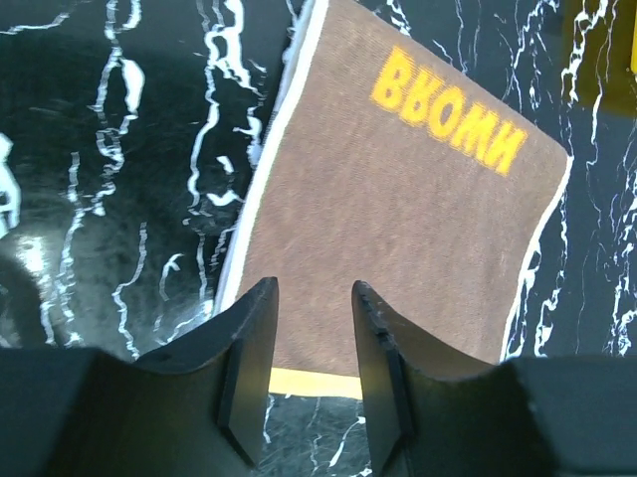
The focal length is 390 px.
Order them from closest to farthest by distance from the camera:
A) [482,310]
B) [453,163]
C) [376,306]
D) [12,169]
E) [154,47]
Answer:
1. [376,306]
2. [12,169]
3. [154,47]
4. [453,163]
5. [482,310]

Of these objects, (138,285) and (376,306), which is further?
(138,285)

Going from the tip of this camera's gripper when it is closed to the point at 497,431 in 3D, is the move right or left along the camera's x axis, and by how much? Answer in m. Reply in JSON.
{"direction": "right", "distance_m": 0.020}

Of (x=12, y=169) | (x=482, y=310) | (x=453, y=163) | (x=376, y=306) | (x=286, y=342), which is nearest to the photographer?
(x=376, y=306)

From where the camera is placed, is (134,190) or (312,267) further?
(312,267)

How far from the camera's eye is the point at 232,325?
9.6cm

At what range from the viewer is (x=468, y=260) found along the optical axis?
1.004ft

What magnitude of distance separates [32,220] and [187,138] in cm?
8.9

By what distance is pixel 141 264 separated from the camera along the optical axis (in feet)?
0.71

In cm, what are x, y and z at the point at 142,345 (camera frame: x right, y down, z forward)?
(-10.1, 5.9, 22.0)

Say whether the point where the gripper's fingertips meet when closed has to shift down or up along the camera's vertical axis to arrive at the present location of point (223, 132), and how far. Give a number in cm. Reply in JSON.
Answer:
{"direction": "up", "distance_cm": 8.4}

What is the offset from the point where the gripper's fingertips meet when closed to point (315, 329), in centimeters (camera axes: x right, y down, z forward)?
(-0.1, 3.8, 10.3)

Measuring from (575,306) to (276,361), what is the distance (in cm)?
31.9

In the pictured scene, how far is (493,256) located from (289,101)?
0.21 m

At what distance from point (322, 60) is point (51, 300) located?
0.20 meters

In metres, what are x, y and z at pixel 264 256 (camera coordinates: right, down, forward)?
(-0.033, 0.009, 0.234)

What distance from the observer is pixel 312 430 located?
10.67 inches

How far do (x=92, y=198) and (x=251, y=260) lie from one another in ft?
0.30

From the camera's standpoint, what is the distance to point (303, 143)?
23.8cm

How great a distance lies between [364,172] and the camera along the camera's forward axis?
25.7cm

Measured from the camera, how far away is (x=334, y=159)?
0.25 meters

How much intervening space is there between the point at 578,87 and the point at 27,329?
468 millimetres

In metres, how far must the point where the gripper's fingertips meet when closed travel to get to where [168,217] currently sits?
0.12

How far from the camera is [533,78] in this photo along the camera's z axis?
0.34 metres

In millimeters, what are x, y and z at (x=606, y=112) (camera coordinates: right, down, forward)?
(286, -129, 383)

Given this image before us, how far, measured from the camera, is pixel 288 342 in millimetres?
245

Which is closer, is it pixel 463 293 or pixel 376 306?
pixel 376 306
